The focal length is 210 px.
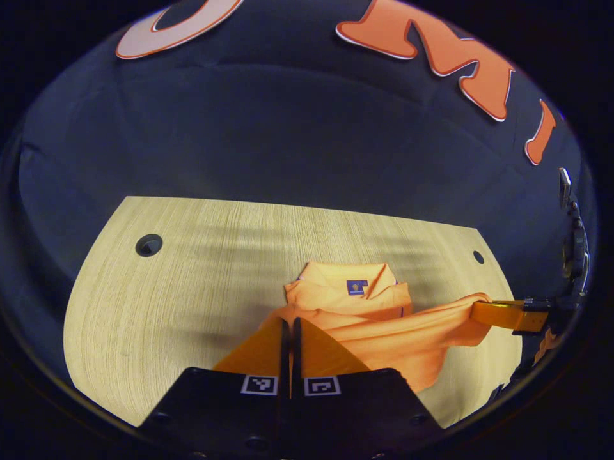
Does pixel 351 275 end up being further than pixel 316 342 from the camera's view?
Yes

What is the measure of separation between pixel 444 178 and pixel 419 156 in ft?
0.36

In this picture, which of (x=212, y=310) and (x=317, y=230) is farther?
(x=317, y=230)

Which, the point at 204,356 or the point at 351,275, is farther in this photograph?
the point at 351,275

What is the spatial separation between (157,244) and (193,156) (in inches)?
7.73

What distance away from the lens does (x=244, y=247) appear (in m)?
0.34

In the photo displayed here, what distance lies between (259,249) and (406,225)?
370 mm

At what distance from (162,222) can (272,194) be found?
0.795 ft

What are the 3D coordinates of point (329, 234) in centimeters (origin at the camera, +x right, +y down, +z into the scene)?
(4.6, 1.1, 41.1)

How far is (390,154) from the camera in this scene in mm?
326

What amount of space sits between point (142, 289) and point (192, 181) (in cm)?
25.4

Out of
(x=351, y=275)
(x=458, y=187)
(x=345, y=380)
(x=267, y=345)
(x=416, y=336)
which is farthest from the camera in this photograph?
(x=458, y=187)

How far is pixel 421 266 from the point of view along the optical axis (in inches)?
15.37

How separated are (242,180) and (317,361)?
36.4 centimetres

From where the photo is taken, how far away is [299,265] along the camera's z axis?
0.34 meters

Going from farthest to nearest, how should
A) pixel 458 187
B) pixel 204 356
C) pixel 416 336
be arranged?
pixel 458 187
pixel 416 336
pixel 204 356

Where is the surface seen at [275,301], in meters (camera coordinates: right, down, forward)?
(-0.044, 0.119, 0.281)

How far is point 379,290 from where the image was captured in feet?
1.04

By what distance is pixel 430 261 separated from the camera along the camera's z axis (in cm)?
40.8

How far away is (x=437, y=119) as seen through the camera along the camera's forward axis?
24.9 cm

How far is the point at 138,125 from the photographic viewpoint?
22.4 centimetres

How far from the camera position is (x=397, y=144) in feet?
1.00

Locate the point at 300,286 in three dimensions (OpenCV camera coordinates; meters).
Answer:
(-0.009, 0.096, 0.296)
